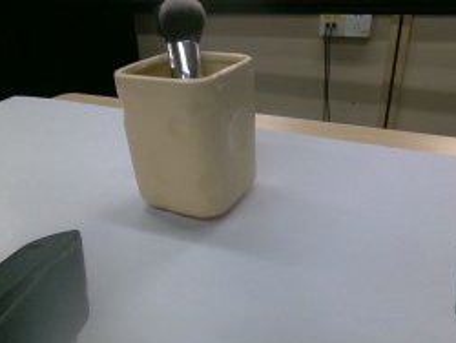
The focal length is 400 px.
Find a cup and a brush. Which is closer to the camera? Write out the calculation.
Cup: pixel (188, 132), depth ≈ 26.3 cm
Brush: pixel (181, 31), depth ≈ 30.2 cm
Comparison: 26.3 < 30.2
Answer: cup
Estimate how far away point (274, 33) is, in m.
1.445
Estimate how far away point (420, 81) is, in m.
1.345
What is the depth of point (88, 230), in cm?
30.7
